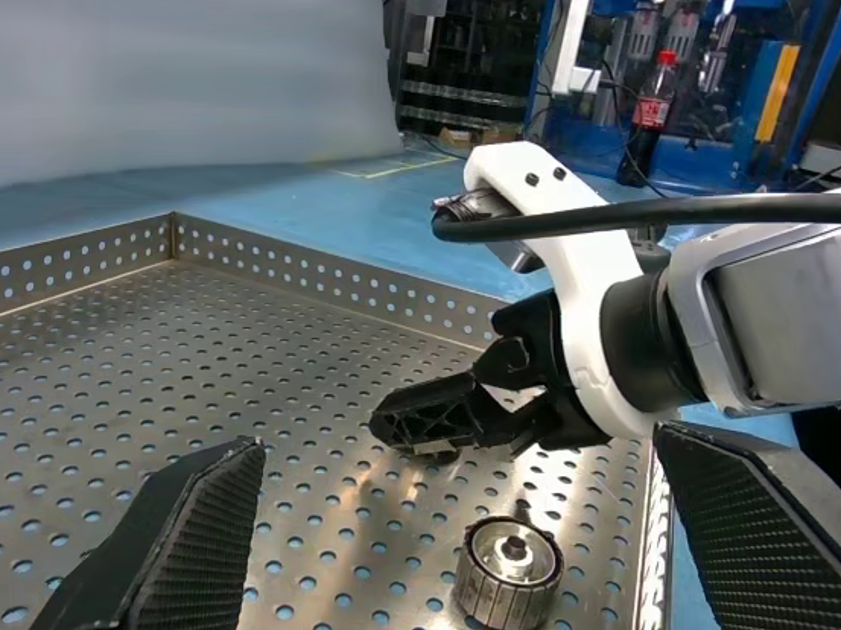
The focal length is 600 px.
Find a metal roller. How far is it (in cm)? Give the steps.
Pixel: (511, 568)
Edge pixels: (494, 627), (521, 523)
Size in pixels = √((521 - 494)² + (627 - 523)²) = 107 px
Actual size ≈ 3.8 cm
Distance from the camera = focal length × actual size / size in pixels = 600 × 3.8 / 107 = 21.3 cm
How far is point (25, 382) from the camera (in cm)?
29.5
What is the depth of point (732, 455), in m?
0.08
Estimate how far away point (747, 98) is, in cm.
109.8
